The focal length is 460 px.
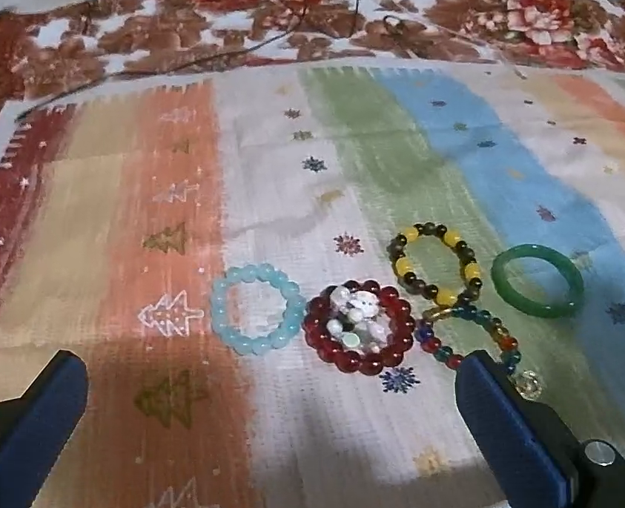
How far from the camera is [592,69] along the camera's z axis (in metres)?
0.72

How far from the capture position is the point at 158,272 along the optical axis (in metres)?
0.31

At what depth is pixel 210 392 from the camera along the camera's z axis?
9.63 inches

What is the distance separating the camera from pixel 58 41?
66.4cm

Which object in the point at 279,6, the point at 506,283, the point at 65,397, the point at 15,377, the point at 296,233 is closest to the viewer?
the point at 65,397

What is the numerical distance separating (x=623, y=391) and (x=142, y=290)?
33.6 centimetres

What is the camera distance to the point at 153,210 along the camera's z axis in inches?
14.37

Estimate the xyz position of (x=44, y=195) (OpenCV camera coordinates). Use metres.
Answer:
(-0.257, -0.055, 0.383)

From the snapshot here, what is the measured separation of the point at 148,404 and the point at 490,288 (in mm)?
240

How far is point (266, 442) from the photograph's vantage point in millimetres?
223

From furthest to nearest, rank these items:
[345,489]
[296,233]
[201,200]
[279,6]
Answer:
[279,6] → [201,200] → [296,233] → [345,489]

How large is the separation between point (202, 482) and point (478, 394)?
0.16 metres

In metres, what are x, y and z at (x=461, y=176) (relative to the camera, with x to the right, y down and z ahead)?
(0.143, -0.072, 0.414)

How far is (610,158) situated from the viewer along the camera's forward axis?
45.8 centimetres

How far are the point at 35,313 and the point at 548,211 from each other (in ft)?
1.42

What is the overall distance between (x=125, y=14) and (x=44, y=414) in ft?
2.90

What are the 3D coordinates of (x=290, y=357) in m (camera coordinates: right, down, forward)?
(-0.013, 0.061, 0.267)

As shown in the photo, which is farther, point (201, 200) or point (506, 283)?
point (201, 200)

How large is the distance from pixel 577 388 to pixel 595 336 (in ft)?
0.17

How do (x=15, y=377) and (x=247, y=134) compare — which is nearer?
(x=15, y=377)

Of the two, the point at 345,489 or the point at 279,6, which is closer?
the point at 345,489

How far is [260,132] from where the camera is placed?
0.47m

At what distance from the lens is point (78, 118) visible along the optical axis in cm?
50.0
